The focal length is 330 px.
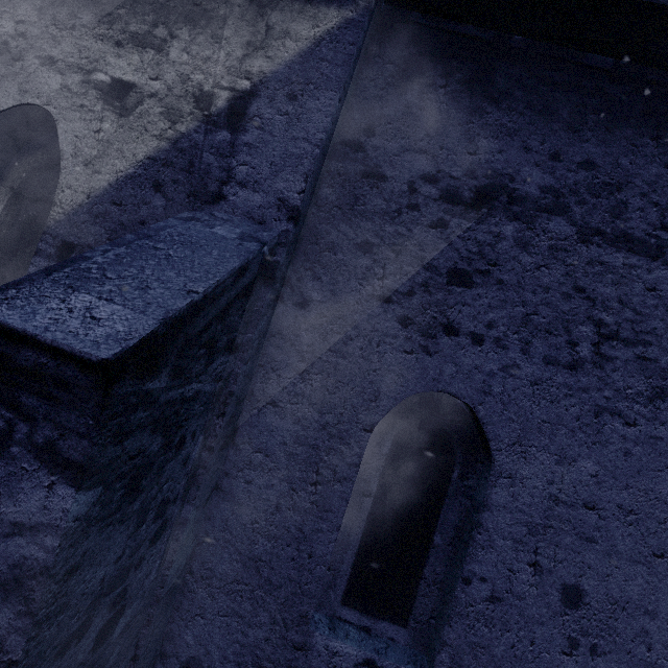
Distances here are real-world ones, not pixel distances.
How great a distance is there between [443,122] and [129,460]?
3.36 m

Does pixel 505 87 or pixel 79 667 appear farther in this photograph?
pixel 505 87

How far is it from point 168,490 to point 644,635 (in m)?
3.59

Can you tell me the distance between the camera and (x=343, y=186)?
291cm

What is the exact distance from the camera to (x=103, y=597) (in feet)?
5.65

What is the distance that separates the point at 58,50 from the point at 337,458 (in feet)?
13.6

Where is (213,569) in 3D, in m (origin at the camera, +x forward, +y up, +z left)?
(2.73, -1.93, 0.99)

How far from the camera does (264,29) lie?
8.86 feet

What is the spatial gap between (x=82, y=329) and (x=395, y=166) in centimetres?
262

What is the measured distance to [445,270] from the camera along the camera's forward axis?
2.79m

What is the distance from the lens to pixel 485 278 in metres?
2.77

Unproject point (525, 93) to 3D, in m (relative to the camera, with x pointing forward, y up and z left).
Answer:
(2.87, 2.07, -1.64)

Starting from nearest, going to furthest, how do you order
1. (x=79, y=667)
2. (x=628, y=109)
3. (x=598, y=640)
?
(x=79, y=667) → (x=598, y=640) → (x=628, y=109)

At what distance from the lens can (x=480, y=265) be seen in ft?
9.11

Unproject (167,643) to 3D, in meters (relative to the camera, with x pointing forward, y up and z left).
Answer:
(2.71, -2.51, 1.35)

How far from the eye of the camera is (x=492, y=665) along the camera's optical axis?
254 centimetres

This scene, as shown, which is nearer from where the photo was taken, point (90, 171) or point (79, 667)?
point (79, 667)

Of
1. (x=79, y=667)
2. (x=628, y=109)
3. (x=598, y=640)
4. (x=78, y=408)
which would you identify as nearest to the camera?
(x=78, y=408)

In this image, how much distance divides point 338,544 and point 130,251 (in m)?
2.75

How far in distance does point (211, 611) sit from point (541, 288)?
3750 millimetres

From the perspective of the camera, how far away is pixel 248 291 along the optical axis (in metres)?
2.29

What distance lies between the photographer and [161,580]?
2379 mm

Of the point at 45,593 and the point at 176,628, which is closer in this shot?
the point at 45,593
